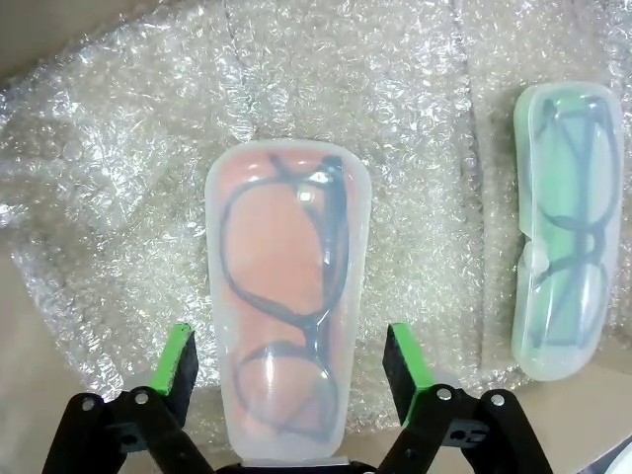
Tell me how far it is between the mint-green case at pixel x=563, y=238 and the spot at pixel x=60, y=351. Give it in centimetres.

approx 25.6 centimetres

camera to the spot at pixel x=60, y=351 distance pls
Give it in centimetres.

Roughly 14.3 centimetres from the viewpoint.

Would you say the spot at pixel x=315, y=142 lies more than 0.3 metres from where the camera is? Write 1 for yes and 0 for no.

0

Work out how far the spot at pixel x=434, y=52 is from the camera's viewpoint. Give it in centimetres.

The depth is 13.4 centimetres.

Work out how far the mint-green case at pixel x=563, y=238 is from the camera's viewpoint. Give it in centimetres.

Somewhere near 14.3 centimetres.

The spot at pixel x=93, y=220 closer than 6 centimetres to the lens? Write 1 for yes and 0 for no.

0

